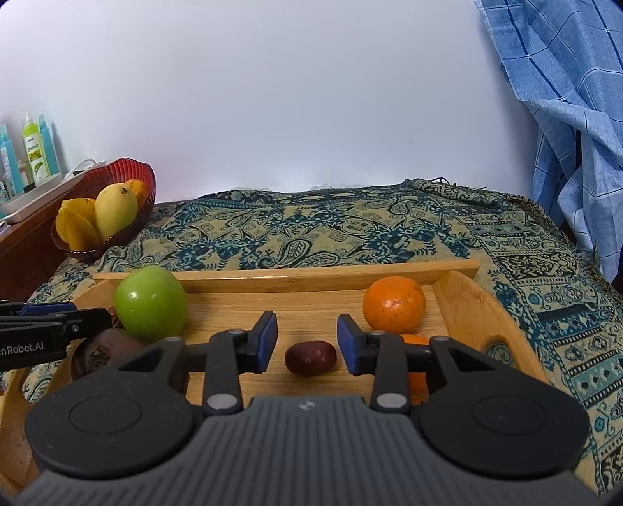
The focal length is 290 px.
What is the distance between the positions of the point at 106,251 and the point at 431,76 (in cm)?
63.0

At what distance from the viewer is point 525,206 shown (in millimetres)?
373

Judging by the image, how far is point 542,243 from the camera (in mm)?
284

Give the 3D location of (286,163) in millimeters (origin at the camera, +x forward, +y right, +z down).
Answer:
(562, -42, -168)

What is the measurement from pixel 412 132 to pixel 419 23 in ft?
0.739

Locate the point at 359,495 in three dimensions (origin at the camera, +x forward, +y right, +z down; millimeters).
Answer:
(32, 8, 38)

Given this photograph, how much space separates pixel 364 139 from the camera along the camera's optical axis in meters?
0.524

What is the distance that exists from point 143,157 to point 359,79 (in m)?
0.496

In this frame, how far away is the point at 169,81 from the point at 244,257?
17.81 inches

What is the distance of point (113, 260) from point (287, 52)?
0.453 meters

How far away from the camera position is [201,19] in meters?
0.412

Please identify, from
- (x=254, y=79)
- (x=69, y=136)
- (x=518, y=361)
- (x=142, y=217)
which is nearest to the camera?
(x=518, y=361)

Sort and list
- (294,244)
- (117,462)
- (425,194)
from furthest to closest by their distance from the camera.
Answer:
(425,194)
(294,244)
(117,462)

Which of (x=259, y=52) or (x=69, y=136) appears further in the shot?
(x=69, y=136)

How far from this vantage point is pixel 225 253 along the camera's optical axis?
1.060 ft

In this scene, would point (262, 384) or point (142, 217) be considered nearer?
point (262, 384)

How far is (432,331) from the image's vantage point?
18.4 cm

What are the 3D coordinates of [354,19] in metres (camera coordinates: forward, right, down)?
(0.404, 0.084, -0.417)

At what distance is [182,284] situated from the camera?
244 mm

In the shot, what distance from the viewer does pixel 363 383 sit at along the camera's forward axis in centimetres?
16.0

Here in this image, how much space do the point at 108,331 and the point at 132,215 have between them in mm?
286

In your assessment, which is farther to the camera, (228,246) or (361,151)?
(361,151)

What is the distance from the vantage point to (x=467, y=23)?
37.0 cm
